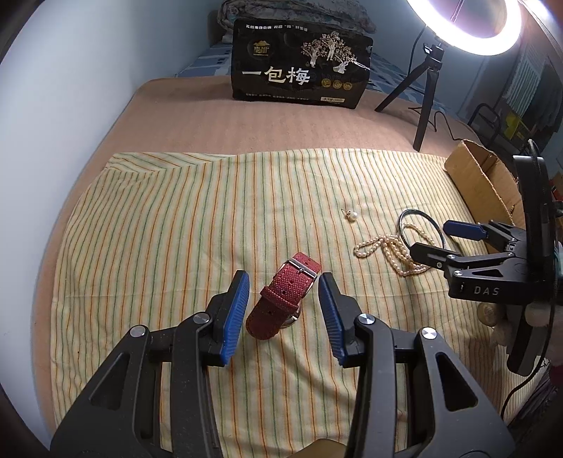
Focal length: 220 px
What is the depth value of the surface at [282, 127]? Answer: It's about 286 millimeters away.
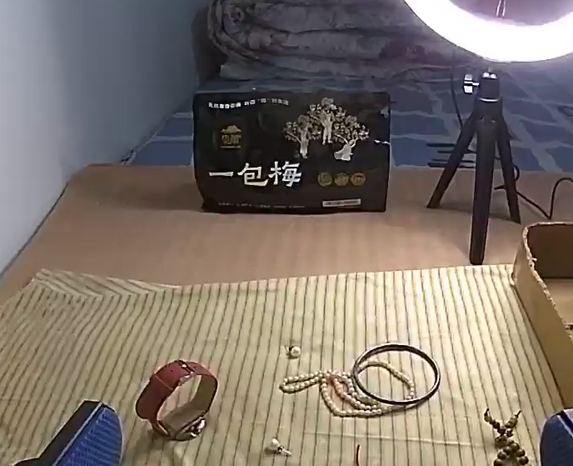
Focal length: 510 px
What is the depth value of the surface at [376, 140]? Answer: It's about 592 millimeters away.
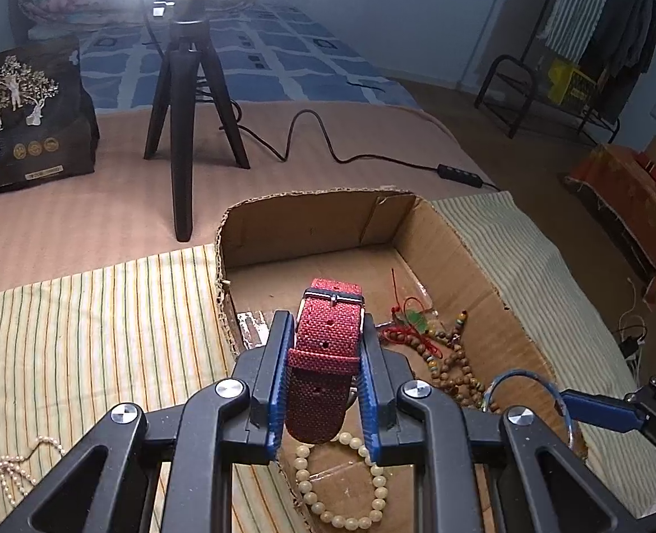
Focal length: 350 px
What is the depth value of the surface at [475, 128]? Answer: It's about 1475 millimeters away.
